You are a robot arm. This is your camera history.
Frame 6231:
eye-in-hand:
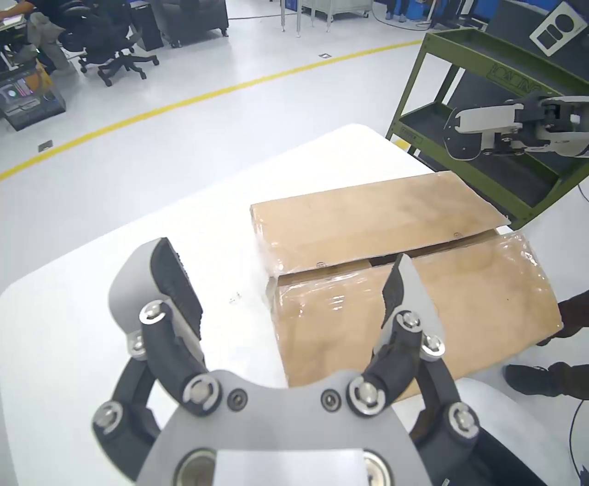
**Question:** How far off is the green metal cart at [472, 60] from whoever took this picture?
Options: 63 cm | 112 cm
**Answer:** 63 cm

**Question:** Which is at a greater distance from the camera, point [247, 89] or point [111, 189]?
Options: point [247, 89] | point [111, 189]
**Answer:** point [247, 89]

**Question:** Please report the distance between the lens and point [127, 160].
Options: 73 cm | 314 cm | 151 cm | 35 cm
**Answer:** 151 cm

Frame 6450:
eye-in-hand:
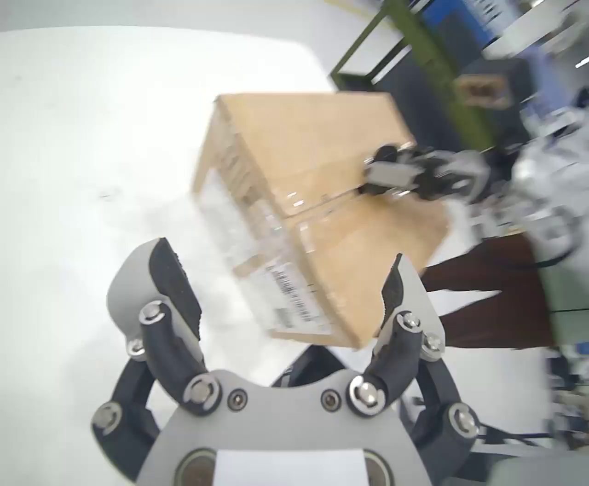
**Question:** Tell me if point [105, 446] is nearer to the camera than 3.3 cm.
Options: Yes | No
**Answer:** No

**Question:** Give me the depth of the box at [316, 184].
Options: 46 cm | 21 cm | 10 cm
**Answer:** 21 cm

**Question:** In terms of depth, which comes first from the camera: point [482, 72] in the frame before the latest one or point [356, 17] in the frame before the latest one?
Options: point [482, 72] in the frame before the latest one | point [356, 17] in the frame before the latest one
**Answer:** point [482, 72] in the frame before the latest one

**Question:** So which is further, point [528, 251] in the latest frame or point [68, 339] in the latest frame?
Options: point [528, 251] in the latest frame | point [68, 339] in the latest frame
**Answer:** point [528, 251] in the latest frame

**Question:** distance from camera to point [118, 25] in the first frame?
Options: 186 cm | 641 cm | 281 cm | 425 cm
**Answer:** 186 cm

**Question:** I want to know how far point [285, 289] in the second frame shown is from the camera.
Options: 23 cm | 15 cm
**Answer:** 23 cm

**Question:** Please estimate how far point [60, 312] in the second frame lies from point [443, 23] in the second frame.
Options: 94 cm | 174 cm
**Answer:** 174 cm

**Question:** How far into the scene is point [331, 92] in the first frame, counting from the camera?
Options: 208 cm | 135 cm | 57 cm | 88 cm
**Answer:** 208 cm

